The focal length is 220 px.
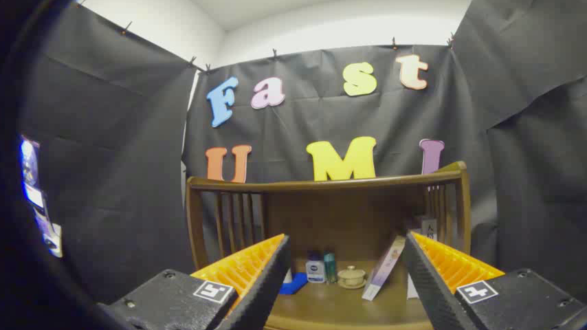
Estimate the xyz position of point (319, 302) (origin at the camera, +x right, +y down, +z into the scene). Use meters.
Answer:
(0.038, 0.449, 0.510)

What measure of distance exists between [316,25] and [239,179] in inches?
72.10

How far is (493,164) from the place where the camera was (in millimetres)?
703

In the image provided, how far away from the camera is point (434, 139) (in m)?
0.94

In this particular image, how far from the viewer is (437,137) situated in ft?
3.06

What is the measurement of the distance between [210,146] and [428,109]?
4.230ft

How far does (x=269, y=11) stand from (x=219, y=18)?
0.73 m

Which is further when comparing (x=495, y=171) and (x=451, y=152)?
(x=451, y=152)

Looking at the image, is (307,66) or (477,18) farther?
(307,66)

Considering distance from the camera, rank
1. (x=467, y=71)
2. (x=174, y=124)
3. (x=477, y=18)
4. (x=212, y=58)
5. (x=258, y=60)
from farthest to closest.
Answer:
(x=212, y=58) > (x=258, y=60) > (x=174, y=124) > (x=467, y=71) > (x=477, y=18)

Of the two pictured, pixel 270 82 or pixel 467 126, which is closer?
pixel 467 126

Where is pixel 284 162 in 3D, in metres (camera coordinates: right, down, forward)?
(-0.047, -0.014, 1.179)

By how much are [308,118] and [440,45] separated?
3.472 ft

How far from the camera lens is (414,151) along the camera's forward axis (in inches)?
38.12

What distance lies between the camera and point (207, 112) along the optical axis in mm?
1409

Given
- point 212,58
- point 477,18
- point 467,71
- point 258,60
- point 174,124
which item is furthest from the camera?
point 212,58

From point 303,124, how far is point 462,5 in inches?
91.95

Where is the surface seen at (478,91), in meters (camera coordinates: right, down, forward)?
(0.913, -0.426, 0.769)

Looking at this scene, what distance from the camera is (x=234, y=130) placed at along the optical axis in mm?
1300

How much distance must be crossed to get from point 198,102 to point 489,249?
200.9 centimetres

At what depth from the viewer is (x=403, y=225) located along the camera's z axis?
54.5cm

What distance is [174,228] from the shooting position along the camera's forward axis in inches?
42.91

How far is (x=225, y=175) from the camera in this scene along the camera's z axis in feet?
4.11
